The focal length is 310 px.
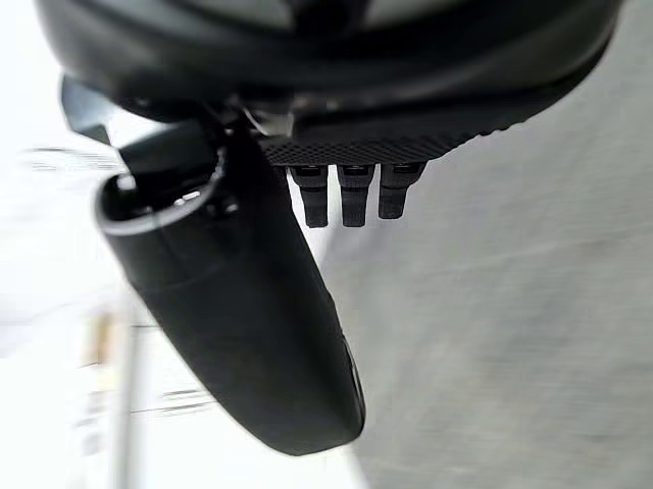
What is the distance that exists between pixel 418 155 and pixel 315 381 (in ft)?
0.20

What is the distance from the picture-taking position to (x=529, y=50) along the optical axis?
4.8 centimetres

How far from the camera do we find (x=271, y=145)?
0.07 meters

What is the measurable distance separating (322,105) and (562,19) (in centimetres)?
3.9

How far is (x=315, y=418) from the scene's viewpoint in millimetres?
68

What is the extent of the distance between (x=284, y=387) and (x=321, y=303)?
18 mm

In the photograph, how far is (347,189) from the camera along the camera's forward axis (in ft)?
0.50

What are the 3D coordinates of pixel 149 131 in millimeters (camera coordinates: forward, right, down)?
(47, -28, -18)

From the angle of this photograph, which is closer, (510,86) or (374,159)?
(510,86)

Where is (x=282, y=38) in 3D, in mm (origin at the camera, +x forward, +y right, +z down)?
(42, -7, -29)

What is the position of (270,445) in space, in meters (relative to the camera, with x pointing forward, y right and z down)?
(0.070, -0.014, 0.044)

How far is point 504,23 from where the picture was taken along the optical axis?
45 millimetres

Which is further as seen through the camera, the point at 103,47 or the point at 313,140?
the point at 313,140

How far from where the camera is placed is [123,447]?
0.87 m

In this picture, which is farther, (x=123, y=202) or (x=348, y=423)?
(x=348, y=423)

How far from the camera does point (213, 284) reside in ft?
0.16

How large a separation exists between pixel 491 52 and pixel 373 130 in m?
0.02

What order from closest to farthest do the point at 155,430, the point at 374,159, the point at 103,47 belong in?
the point at 103,47 < the point at 374,159 < the point at 155,430

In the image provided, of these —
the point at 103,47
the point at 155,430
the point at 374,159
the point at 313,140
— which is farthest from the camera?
the point at 155,430

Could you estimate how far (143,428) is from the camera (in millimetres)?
929

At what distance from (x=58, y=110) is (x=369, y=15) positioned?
1.62 m

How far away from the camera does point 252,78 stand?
4.6cm

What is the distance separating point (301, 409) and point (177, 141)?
57 mm
